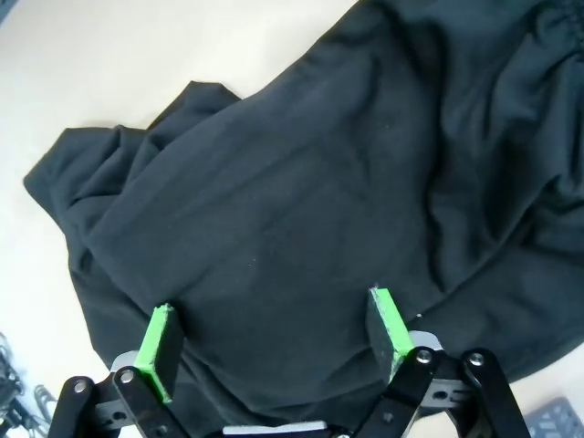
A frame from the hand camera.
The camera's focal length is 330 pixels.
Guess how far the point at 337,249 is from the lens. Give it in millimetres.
Its depth is about 130 mm.
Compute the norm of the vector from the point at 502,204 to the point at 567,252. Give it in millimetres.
Somewhere around 48 mm.
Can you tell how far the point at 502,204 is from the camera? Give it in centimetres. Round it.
Maybe 11 cm.
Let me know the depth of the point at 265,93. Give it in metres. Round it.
The camera is 0.12 m from the point at 265,93.
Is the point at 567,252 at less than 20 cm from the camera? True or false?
True.
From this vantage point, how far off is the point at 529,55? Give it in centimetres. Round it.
Estimated at 8 cm.
